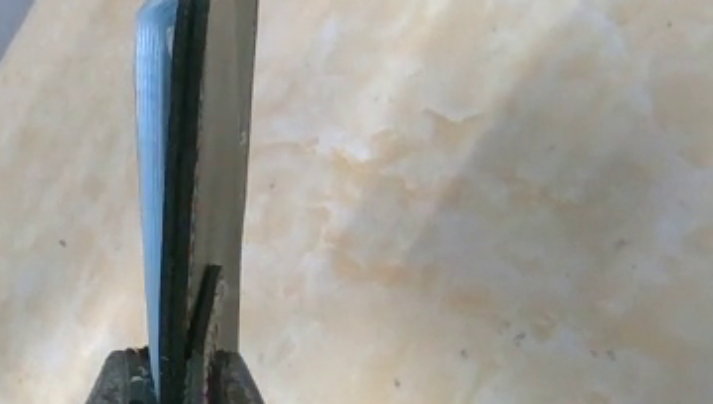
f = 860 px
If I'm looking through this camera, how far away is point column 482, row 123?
About 30.7cm.

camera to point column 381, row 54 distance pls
About 35.6cm.

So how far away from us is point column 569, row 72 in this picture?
About 29.1cm.

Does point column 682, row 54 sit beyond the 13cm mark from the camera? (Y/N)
Y.

